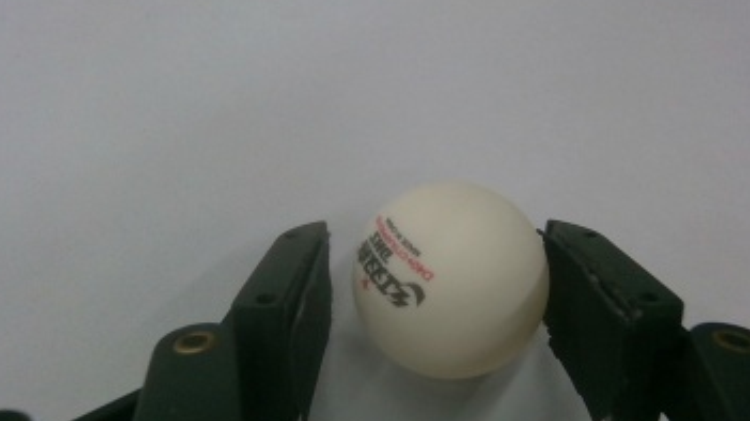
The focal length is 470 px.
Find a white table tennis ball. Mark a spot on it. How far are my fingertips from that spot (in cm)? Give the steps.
Where the fingertips would meet: pixel (430, 259), depth ≈ 11.4 cm
White table tennis ball: pixel (449, 266), depth ≈ 7.0 cm
Ahead = object depth - fingertip depth = 7.0 - 11.4 = -4.4 cm
Right of the fingertips ≈ -0.1 cm
Down from the fingertips ≈ -0.2 cm
Total distance = √(ahead² + right² + down²) = √((-4.4)² + (-0.1)² + (-0.2)²) = 4.4 cm
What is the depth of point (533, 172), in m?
0.140
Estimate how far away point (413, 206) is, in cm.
7.6
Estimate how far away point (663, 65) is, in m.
0.171
